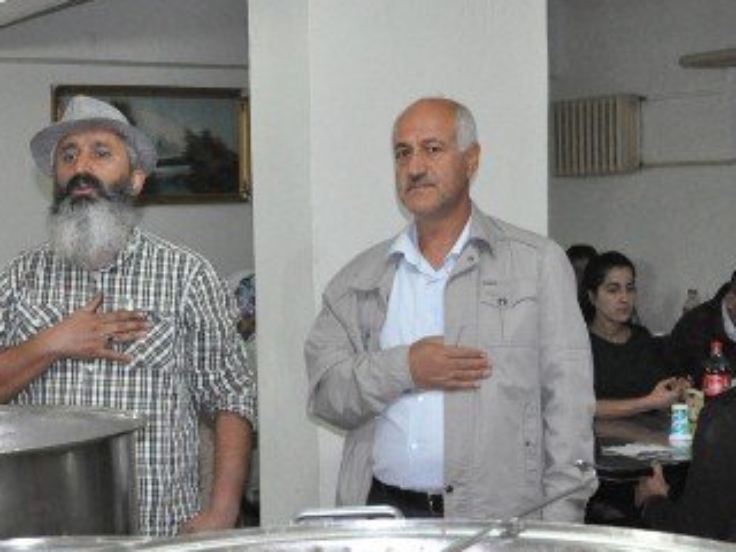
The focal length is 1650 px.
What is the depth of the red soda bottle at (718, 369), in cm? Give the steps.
Edges: (718, 340), (706, 399)
Actual size ~ 18.4 cm
Size in the image = sqrt((718 - 706)**2 + (399 - 340)**2) = 60 px
Depth = focal length * actual size / size in the image = 1650 * 18.4 / 60 = 506.0 cm
